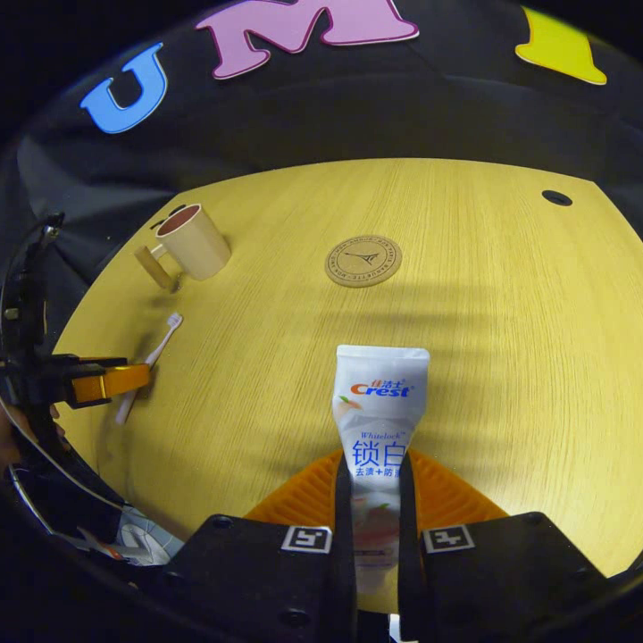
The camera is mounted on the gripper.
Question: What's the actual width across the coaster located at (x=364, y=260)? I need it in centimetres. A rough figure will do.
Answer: That'd be about 10 centimetres.

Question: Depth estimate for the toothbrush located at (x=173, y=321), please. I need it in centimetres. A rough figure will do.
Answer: Looks like 34 centimetres.

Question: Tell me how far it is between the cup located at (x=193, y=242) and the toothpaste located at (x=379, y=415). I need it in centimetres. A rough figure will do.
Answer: Approximately 36 centimetres.

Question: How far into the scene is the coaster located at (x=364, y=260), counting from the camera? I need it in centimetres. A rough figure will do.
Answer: That's 34 centimetres.

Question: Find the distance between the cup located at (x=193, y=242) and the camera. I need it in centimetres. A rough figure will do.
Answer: The depth is 33 centimetres.

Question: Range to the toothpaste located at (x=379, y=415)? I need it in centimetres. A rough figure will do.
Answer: About 13 centimetres from the camera.

